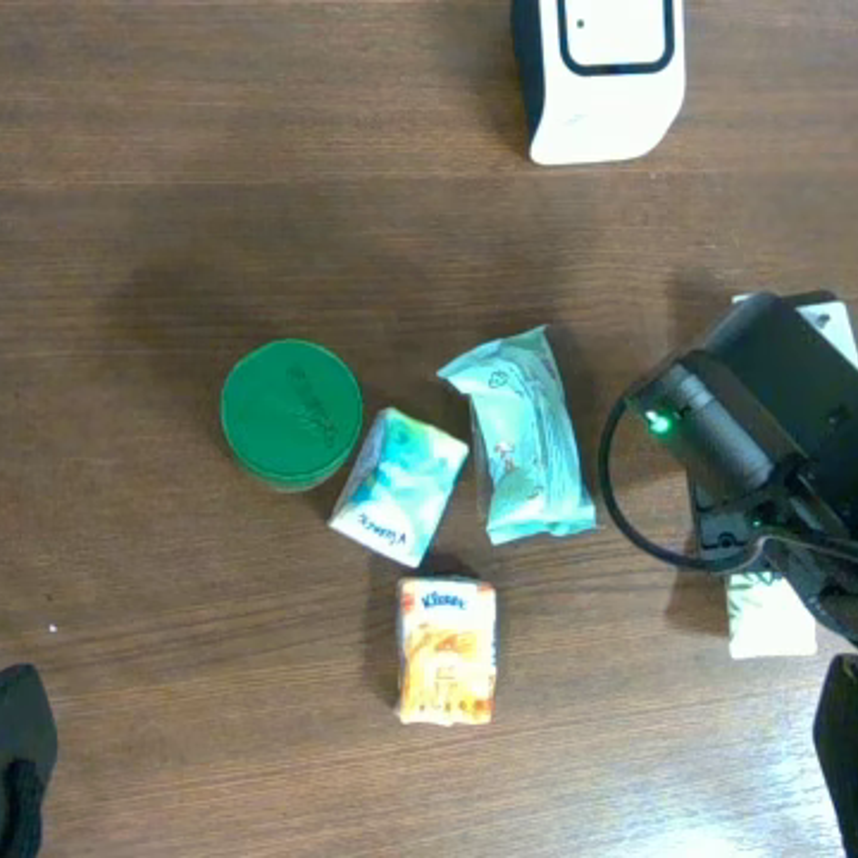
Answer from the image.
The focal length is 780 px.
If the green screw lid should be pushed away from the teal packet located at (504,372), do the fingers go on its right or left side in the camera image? right
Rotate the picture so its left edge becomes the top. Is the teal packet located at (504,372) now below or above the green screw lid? below
